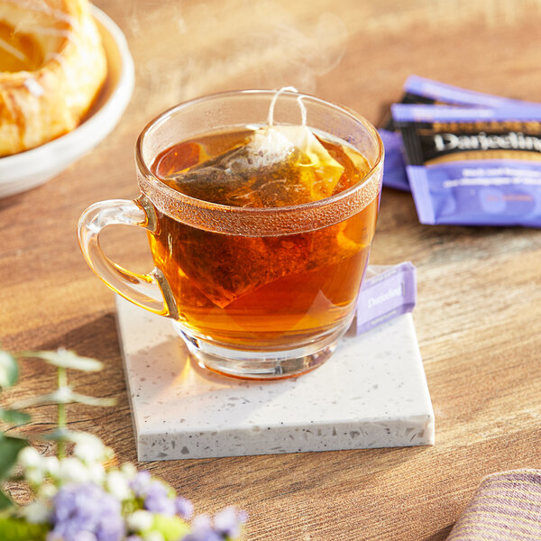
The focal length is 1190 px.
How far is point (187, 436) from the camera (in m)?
0.400
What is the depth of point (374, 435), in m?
0.406
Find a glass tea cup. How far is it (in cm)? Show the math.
Location: (246, 250)
Edges: (176, 106), (311, 369)
Size in the image = √((311 - 176)² + (369 - 106)²) = 296 px
Real size ≈ 9.9 cm
Depth = focal length · real size / size in the image = 1190 · 9.9 / 296 = 39.8 cm
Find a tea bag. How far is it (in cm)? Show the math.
Location: (266, 169)
Edges: (169, 182), (331, 157)
Size in the image = √((331 - 169)² + (182 - 157)²) = 164 px
Real size ≈ 5.5 cm
Depth = focal length · real size / size in the image = 1190 · 5.5 / 164 = 39.9 cm
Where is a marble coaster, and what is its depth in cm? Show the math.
Location: (273, 409)
Edges: (130, 393), (430, 401)
Size in the image = √((430 - 130)² + (401 - 393)²) = 300 px
Real size ≈ 10.4 cm
Depth = focal length · real size / size in the image = 1190 · 10.4 / 300 = 41.3 cm
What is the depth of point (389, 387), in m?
0.418
